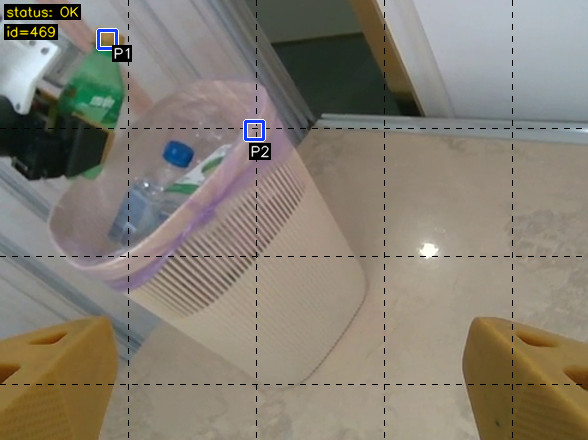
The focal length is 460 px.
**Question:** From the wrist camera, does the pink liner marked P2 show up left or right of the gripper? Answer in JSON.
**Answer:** {"estimate": "left"}

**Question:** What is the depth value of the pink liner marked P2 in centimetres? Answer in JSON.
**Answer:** {"estimate_cm": 40.9}

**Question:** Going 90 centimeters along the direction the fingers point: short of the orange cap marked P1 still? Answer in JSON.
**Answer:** {"estimate": false}

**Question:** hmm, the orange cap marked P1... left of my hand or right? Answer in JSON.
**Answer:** {"estimate": "left"}

